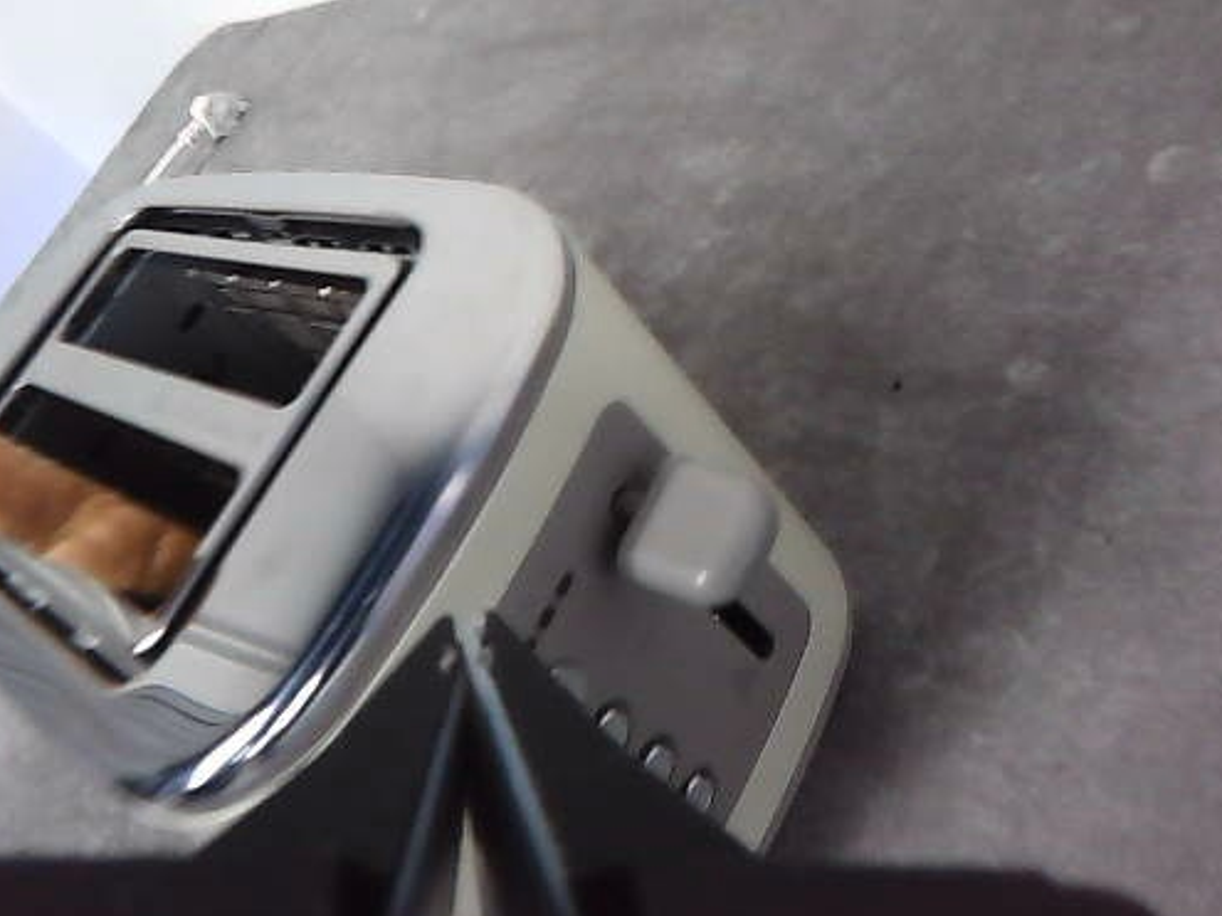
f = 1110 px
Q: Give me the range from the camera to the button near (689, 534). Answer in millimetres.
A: 220 millimetres
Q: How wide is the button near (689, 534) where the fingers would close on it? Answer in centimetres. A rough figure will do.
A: 3 centimetres
